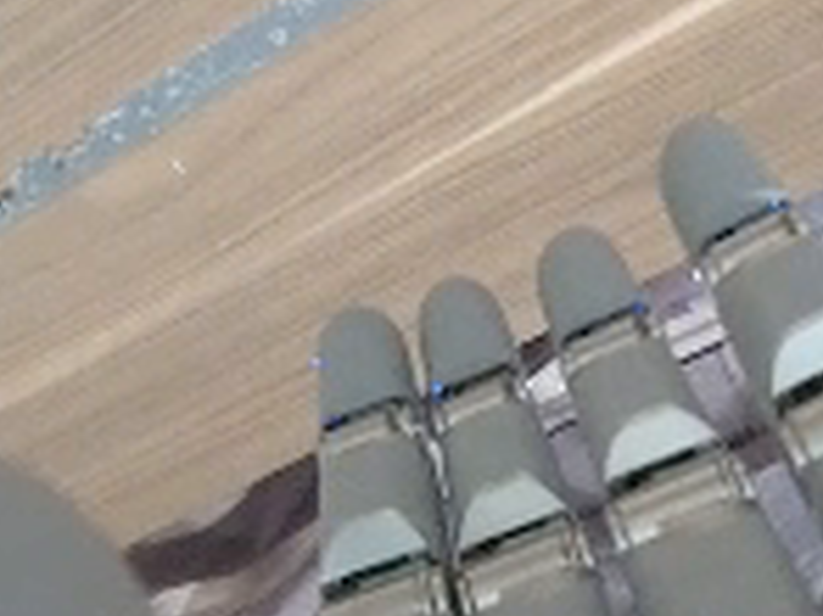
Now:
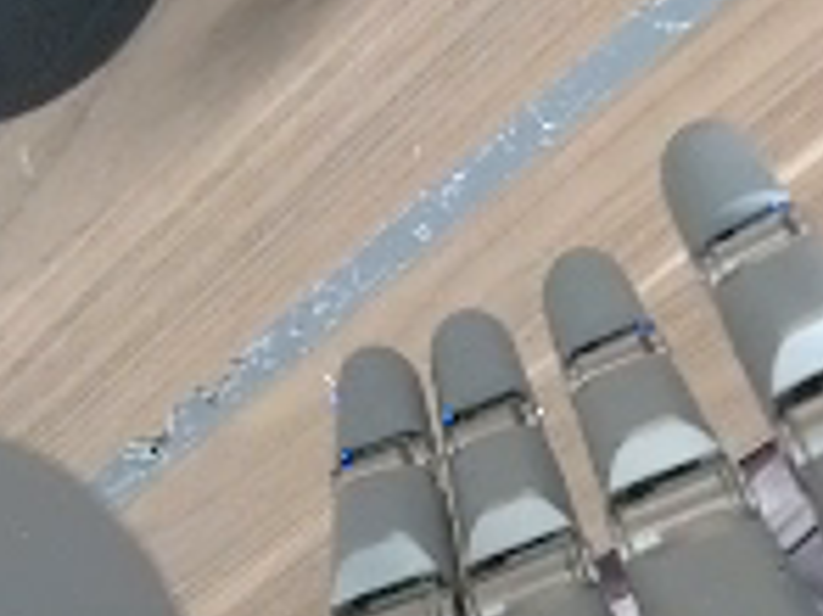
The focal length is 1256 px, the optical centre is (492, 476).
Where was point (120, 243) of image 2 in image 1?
out of view
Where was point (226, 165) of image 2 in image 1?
out of view
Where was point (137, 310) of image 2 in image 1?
out of view
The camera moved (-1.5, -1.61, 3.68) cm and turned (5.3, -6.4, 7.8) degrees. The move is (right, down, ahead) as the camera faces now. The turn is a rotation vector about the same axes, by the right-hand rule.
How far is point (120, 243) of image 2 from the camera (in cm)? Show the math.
In image 1: out of view, so can't triangulate
Estimated depth ≈ 31.7 cm
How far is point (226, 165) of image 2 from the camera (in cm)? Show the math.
In image 1: out of view, so can't triangulate
Estimated depth ≈ 31.2 cm
